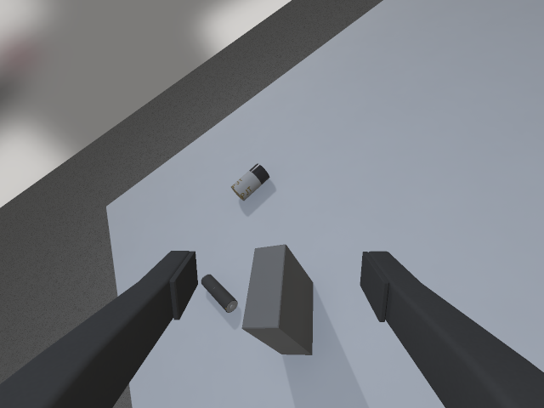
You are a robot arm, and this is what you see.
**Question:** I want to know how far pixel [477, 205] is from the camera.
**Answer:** 319 millimeters

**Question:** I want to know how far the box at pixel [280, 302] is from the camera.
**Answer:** 242 millimeters

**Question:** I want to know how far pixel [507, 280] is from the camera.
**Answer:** 264 millimeters

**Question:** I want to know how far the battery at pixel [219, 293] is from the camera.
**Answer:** 365 millimeters

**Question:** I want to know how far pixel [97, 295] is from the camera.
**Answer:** 1921 millimeters

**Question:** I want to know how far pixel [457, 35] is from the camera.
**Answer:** 535 millimeters

